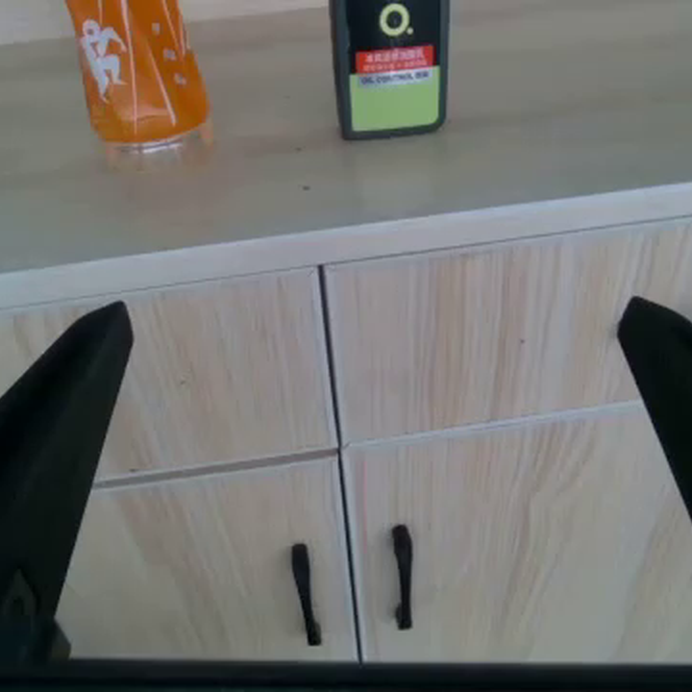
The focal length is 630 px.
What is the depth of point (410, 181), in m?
0.301
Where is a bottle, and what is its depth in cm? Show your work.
Pixel: (389, 31)
Edge pixels: (335, 70), (446, 70)
Span in pixels = 446 - 335 = 111 px
Actual span: about 5.7 cm
Depth = focal length * actual span / span in pixels = 630 * 5.7 / 111 = 32.4 cm
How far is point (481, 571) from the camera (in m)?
0.473
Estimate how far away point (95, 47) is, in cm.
30.9
